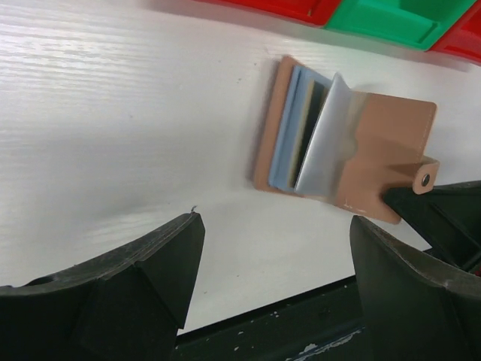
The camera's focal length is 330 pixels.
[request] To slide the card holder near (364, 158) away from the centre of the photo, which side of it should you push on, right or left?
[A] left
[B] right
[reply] [A] left
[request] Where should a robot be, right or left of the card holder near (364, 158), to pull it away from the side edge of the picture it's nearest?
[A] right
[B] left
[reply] [B] left
